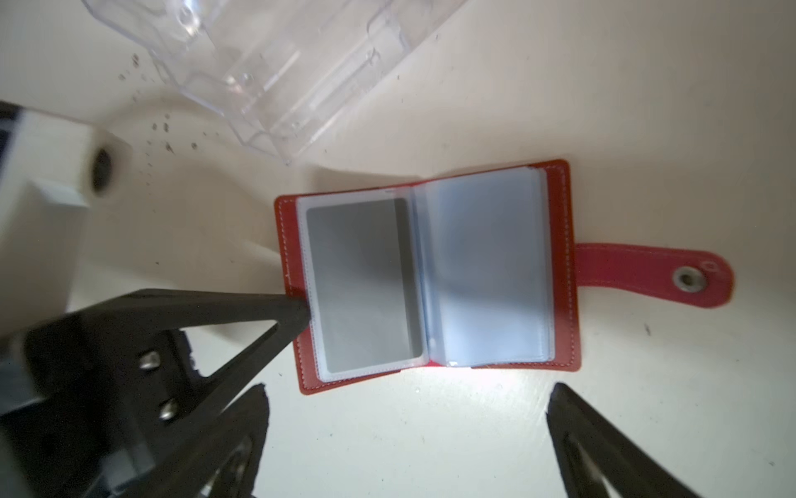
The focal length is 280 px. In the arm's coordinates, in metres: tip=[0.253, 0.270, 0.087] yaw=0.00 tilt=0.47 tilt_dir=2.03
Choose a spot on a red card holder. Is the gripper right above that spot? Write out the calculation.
Red card holder: pixel (598, 268)
Where the gripper would land: (431, 333)
Gap right in the picture: about 0.086 m
Gap up in the picture: about 0.038 m
Picture right, in the arm's axes = (cos(yaw), sin(yaw)) = (cos(0.00), sin(0.00)) = (1.000, 0.000)
Picture up, in the arm's axes = (-sin(yaw), cos(yaw)) = (0.000, 1.000)
Move = gap right * picture right + gap up * picture up = 0.086 * (1.000, 0.000) + 0.038 * (0.000, 1.000) = (0.086, 0.038) m
Target = tip + move = (0.253, 0.270) + (0.086, 0.038) = (0.339, 0.308) m
Distance to move = sqrt(0.086^2 + 0.038^2) = 0.094 m
Lined up (within 0.02 m)? 0.094 >= 0.02, so no
